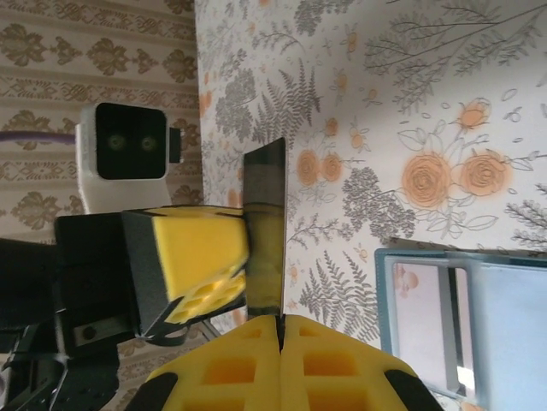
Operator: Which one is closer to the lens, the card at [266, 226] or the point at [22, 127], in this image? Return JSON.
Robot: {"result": "card at [266, 226]"}
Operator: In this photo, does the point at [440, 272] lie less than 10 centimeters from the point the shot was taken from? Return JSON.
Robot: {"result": false}
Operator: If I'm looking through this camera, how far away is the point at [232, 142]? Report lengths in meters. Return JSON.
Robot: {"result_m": 0.539}
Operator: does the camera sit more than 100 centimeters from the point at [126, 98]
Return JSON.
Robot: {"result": false}
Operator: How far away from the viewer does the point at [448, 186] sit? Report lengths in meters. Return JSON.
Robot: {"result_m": 0.232}
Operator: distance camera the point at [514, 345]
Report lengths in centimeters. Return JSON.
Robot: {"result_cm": 19.3}
